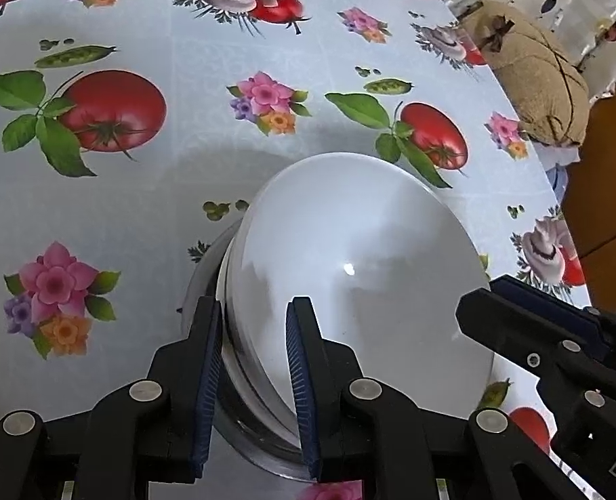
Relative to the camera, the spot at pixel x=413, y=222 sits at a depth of 17.3 cm.
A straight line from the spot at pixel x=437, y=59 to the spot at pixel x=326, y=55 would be 13.9 cm long.
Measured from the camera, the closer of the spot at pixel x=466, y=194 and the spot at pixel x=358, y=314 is the spot at pixel x=358, y=314.
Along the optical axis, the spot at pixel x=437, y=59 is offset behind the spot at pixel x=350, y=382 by 29.4 cm.
